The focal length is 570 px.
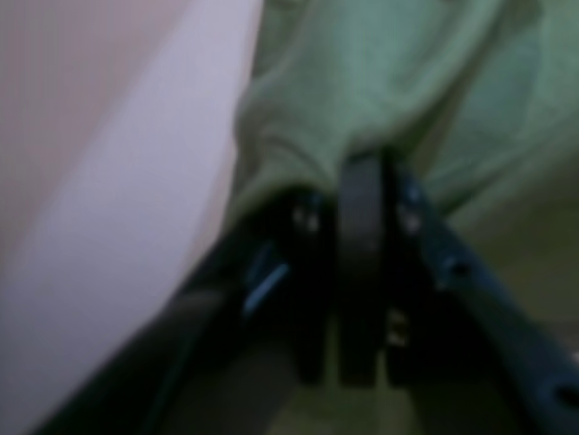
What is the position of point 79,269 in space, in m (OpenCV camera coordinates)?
(-0.084, 0.021, 0.240)

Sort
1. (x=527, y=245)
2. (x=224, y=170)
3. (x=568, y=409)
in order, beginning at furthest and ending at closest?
(x=224, y=170) > (x=527, y=245) > (x=568, y=409)

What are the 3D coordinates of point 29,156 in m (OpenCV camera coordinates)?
(-0.115, -0.027, 0.266)

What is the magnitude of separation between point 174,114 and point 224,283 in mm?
174

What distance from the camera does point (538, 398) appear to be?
0.058 m

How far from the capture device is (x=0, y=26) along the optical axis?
0.973 feet

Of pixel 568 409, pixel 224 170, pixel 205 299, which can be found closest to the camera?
pixel 568 409

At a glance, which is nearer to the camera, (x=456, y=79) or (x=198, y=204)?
(x=456, y=79)

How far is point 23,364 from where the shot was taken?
23.7 cm

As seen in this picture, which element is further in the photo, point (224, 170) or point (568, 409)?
point (224, 170)

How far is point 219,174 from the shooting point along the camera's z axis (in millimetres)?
227

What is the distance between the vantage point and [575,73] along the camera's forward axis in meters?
0.159

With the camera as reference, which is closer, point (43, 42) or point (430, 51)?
point (430, 51)

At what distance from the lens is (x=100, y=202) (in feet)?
0.804

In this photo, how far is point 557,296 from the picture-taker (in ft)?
0.493

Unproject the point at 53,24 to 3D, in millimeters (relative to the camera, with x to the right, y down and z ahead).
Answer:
(-112, -93, 284)

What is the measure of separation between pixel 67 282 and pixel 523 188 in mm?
182

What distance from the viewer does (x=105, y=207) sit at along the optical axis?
243 millimetres

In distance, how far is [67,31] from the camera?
27.9cm

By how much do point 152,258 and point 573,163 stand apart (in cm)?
15.7

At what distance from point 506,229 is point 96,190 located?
17.2 centimetres

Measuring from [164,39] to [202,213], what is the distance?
0.086 meters

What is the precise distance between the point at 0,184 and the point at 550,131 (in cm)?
23.3
